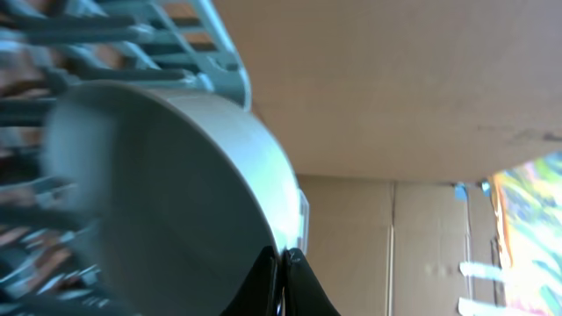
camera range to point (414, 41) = 0.419 metres
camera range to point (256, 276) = 0.071 metres
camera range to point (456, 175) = 1.073 metres
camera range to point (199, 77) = 0.299 metres
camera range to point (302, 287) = 0.065 metres
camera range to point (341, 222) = 1.295 metres
